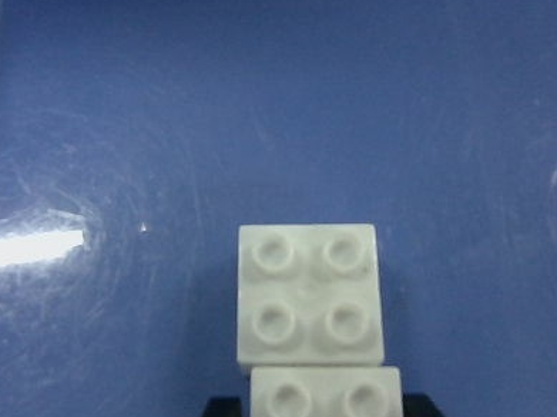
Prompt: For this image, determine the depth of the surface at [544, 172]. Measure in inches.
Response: The surface at [544, 172] has a depth from the camera of 7.2 in.

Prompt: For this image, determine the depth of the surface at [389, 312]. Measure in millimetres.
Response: The distance between the lens and the surface at [389, 312] is 167 mm.

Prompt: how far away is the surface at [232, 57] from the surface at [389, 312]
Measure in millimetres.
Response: Going straight from the surface at [389, 312] to the surface at [232, 57] covers 87 mm.

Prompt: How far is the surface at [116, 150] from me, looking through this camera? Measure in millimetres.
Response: The surface at [116, 150] lies at roughly 184 mm from the camera.

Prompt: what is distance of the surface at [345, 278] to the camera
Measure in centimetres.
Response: Along the camera's viewing axis, the surface at [345, 278] is 14.8 cm out.

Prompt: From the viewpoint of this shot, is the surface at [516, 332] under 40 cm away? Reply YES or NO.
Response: YES

